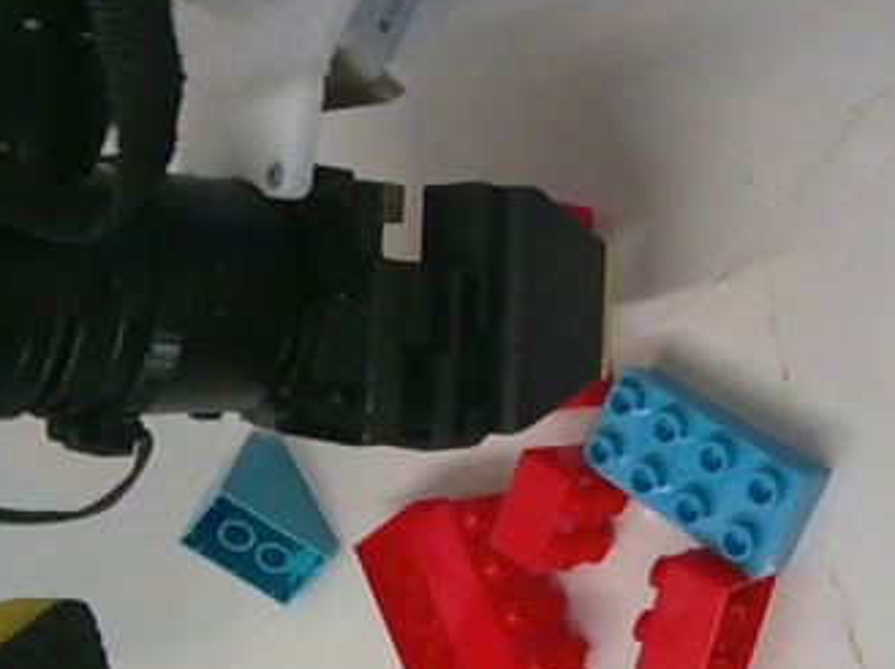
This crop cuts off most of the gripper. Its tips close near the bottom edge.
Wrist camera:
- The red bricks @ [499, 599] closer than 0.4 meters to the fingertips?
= Yes
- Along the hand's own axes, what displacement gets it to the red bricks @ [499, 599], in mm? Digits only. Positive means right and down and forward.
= -25, 158, 172
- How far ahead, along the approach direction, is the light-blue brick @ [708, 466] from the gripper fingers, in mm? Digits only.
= 167
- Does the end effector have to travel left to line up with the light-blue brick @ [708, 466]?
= No
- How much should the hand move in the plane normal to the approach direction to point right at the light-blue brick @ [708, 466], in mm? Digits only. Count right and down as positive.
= 33, 105
